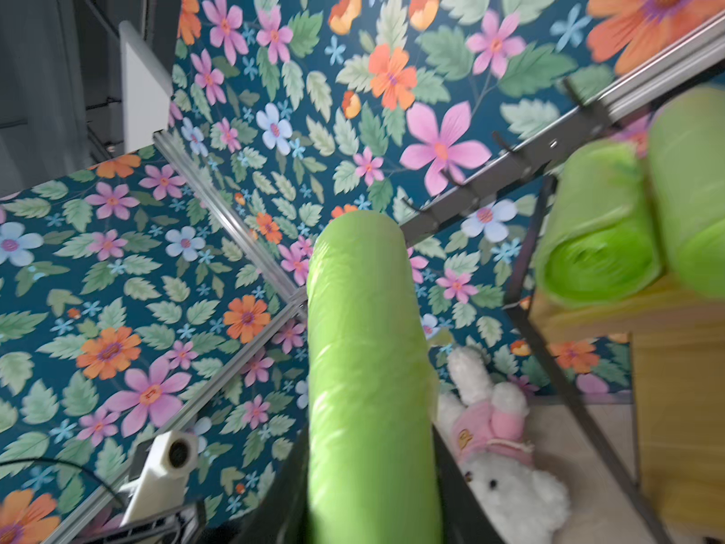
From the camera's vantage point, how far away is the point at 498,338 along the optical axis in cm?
58.9

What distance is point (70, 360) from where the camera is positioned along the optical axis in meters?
0.61

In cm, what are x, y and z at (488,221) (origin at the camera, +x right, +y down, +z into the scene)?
(19.8, -7.4, 47.6)

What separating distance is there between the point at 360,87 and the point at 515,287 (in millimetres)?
384

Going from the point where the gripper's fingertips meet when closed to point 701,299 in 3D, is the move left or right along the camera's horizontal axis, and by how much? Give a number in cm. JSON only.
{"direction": "right", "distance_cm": 14.5}

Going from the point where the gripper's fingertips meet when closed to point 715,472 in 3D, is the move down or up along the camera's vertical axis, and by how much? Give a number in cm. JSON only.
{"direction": "down", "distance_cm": 8.6}

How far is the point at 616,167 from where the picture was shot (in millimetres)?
187

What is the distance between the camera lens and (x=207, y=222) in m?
0.84

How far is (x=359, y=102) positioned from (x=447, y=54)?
14.4cm

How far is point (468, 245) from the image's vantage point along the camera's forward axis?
0.52 metres

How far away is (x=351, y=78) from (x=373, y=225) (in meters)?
0.41

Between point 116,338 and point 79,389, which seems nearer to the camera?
point 79,389

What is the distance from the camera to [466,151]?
428mm

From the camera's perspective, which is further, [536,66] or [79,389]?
[79,389]

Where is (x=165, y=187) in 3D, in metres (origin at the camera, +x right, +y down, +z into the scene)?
(-0.526, -0.212, 0.802)

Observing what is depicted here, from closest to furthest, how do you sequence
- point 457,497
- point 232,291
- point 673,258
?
1. point 457,497
2. point 673,258
3. point 232,291

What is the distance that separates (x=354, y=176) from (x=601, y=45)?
1.177 feet

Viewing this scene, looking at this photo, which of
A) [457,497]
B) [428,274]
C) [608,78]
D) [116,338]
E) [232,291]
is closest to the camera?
[457,497]

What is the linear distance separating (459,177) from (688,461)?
360 mm

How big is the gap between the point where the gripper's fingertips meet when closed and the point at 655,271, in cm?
16.1

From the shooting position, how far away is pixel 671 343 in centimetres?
30.9

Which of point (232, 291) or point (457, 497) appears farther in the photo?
point (232, 291)

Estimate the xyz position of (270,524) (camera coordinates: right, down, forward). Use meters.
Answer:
(-0.019, 0.050, 0.065)

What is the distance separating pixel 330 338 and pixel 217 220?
87.6 centimetres

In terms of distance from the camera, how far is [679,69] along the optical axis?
27.3 cm

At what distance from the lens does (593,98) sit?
317mm

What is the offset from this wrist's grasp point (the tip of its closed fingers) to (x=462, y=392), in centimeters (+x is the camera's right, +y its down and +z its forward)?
(18.3, 16.1, 48.1)
